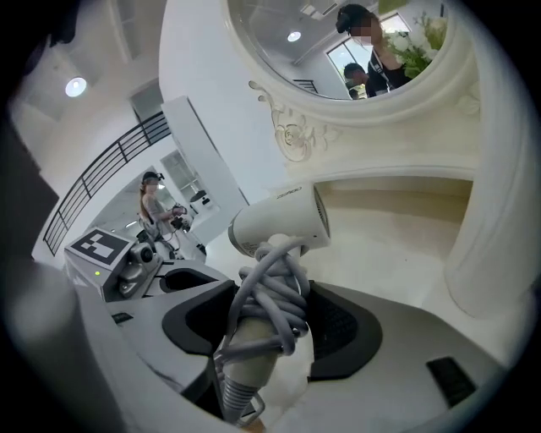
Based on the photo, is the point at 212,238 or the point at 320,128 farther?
the point at 212,238

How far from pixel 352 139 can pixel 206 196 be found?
2568mm

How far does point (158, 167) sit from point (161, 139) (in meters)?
0.77

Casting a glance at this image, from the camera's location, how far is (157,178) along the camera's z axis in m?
1.31

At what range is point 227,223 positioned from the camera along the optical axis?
1.20 metres

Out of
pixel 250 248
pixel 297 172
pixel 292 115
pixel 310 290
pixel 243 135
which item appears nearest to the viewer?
pixel 310 290

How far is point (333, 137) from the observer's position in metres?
0.25

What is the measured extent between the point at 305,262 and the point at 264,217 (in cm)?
11.2

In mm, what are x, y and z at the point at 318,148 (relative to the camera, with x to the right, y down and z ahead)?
(127, -178, 304)

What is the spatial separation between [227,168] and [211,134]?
326 mm

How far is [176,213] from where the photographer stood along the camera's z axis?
4.489ft

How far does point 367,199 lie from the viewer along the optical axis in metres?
0.23

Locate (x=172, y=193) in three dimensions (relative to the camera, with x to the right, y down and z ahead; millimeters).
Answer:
(-2390, -547, 2639)

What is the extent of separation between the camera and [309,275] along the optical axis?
0.17m

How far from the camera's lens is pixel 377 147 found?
7.34 inches

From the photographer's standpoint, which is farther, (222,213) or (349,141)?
(222,213)

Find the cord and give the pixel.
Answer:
[270,295]

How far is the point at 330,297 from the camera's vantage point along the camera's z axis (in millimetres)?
71
